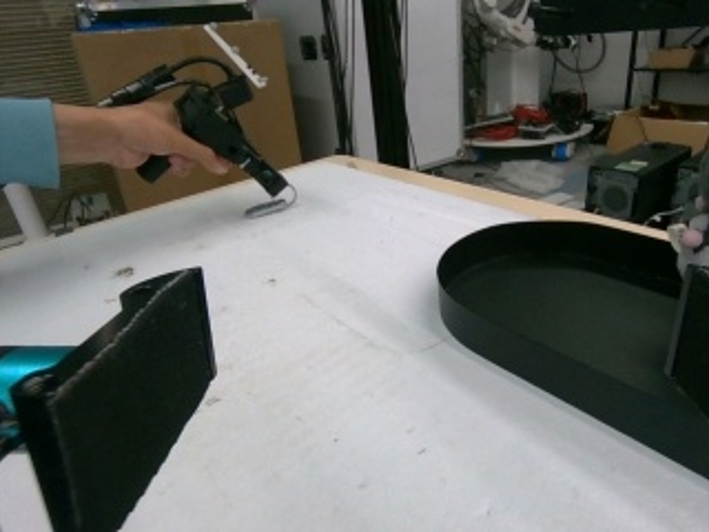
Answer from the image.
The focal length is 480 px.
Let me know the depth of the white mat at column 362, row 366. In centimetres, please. 29.6
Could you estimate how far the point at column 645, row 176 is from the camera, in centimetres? 140.2
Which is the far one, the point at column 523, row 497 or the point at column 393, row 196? point at column 393, row 196
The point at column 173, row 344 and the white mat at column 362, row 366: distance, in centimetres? 22.6
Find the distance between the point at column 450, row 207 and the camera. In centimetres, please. 51.9
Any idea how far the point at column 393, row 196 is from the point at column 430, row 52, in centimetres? 215.9
